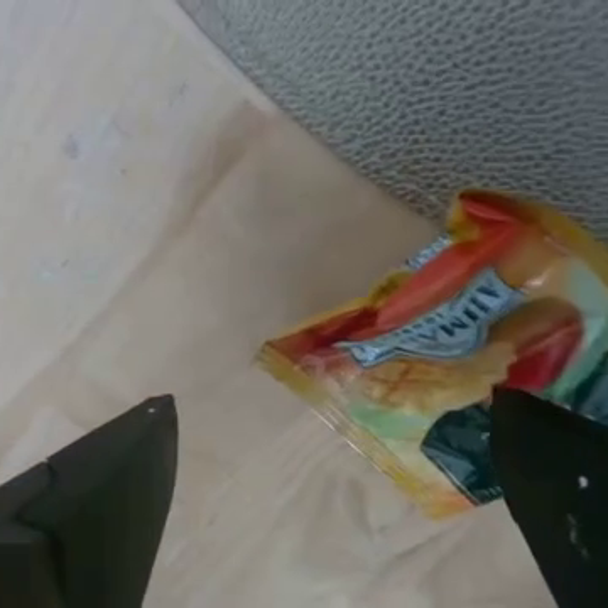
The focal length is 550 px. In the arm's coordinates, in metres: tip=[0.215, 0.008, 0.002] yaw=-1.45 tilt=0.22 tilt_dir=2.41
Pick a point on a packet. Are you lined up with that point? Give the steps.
Packet: pixel (512, 309)
Spot straight below the gripper: (331, 385)
Offset right in the image ~ 0.032 m
Offset up in the image ~ 0.021 m
Image right, in the arm's axes = (cos(yaw), sin(yaw)) = (cos(-1.45), sin(-1.45)) = (0.121, -0.993)
Image up, in the arm's axes = (-sin(yaw), cos(yaw)) = (0.993, 0.121)
Move = offset right * image right + offset up * image up = 0.032 * (0.121, -0.993) + 0.021 * (0.993, 0.121) = (0.025, -0.029) m
Goal = tip + move = (0.215, 0.008) + (0.025, -0.029) = (0.240, -0.021) m
Length of the move = sqrt(0.025**2 + (-0.029)**2) = 0.038 m
Lined up (within 0.02 m)? 0.038 >= 0.02, so no
